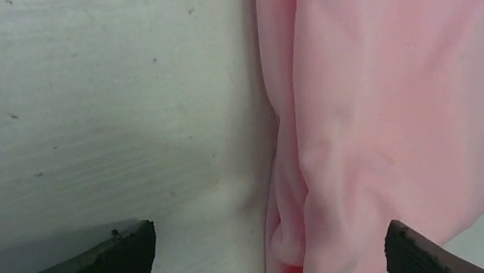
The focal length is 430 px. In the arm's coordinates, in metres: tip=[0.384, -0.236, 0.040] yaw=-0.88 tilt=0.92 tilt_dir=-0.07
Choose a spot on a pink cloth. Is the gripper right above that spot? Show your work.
Pink cloth: pixel (397, 16)
Going straight down, the gripper lands at: (214, 227)
Offset right in the image: about 0.075 m
Offset up in the image: about 0.083 m
Image right, in the arm's axes = (cos(yaw), sin(yaw)) = (cos(-0.88), sin(-0.88)) = (0.637, -0.771)
Image up, in the arm's axes = (-sin(yaw), cos(yaw)) = (0.771, 0.637)
Move = offset right * image right + offset up * image up = 0.075 * (0.637, -0.771) + 0.083 * (0.771, 0.637) = (0.112, -0.005) m
New position = tip + move = (0.384, -0.236) + (0.112, -0.005) = (0.496, -0.241) m
Length of the move = sqrt(0.112^2 + (-0.005)^2) = 0.112 m
Lined up (within 0.02 m)? 0.112 >= 0.02, so no
